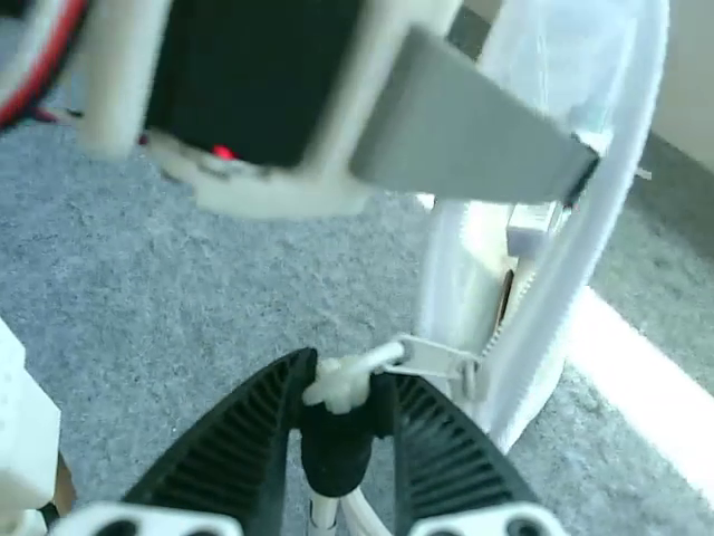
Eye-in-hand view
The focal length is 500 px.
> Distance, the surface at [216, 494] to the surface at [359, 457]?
4.7 centimeters
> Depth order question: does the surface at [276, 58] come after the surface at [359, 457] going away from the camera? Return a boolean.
False
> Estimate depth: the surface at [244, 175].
7.7 centimeters
